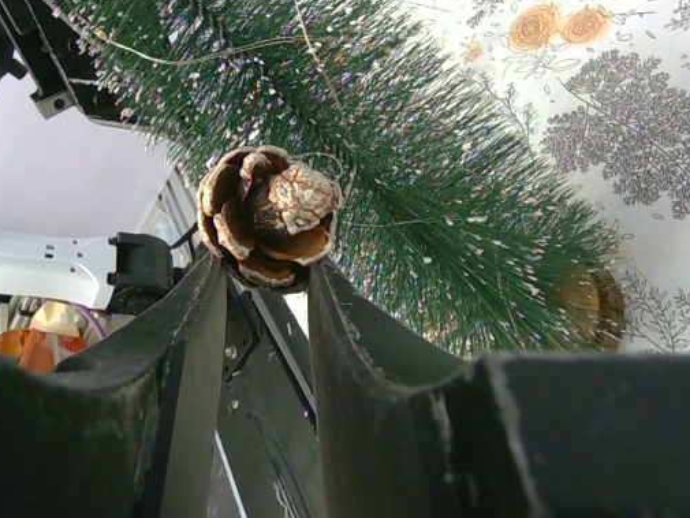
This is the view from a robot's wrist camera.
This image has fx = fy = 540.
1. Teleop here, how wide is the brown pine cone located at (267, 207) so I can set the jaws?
0.034 m
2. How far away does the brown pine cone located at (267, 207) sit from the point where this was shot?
0.128 m
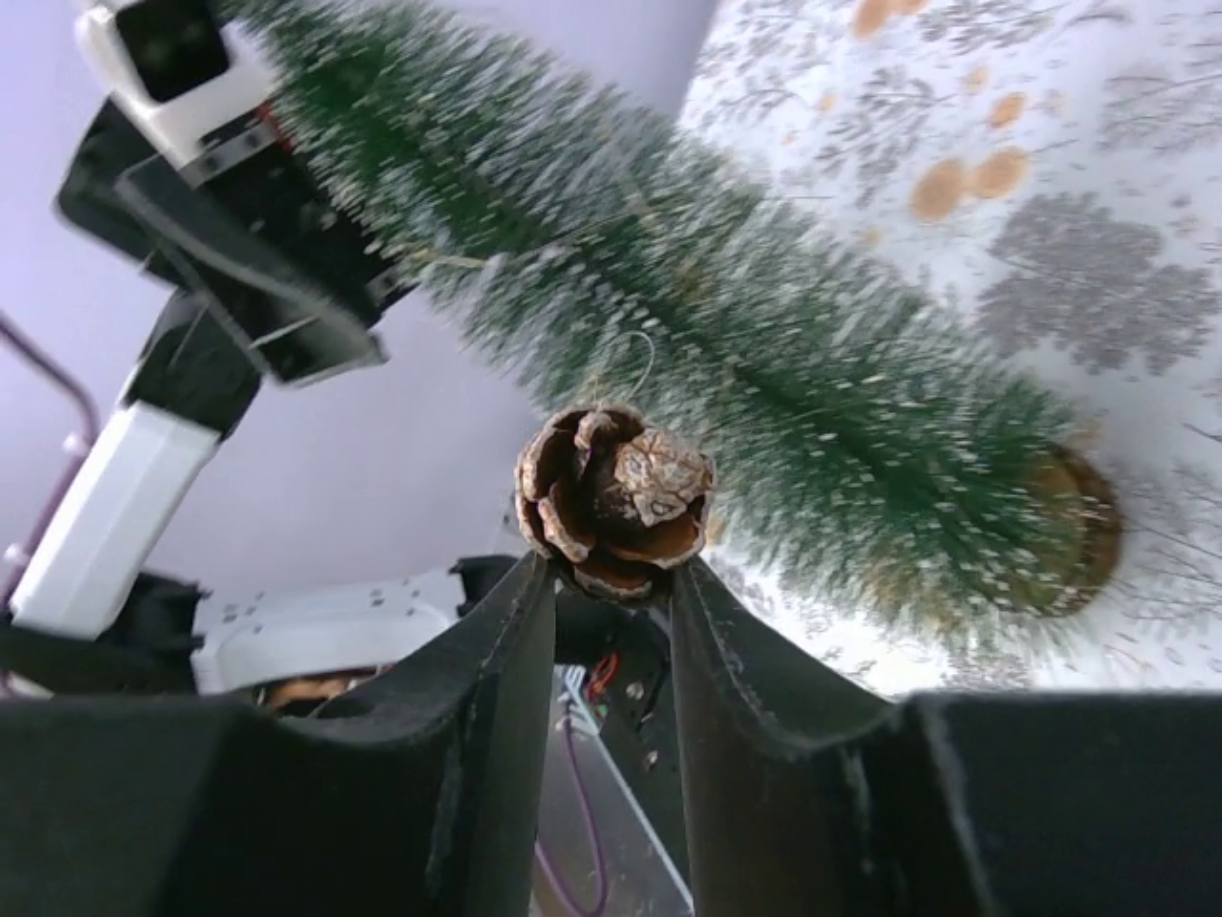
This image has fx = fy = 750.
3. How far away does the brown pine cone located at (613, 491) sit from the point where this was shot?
0.130 m
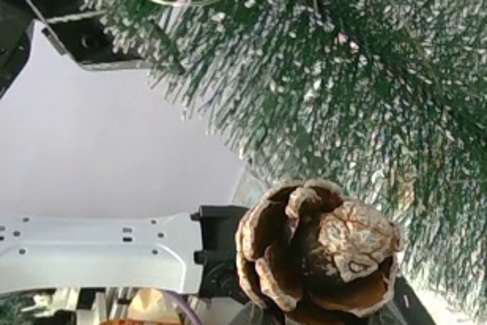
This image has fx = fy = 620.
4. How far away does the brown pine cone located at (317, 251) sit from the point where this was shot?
0.130 m
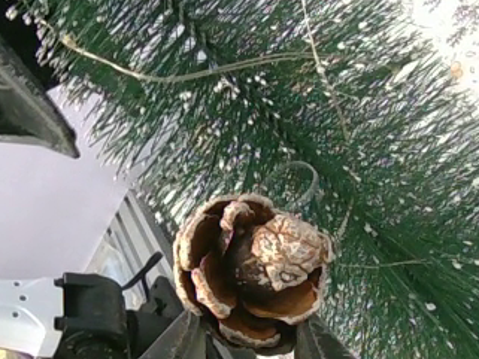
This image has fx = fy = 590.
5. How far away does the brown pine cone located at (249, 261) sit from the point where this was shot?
0.128 m
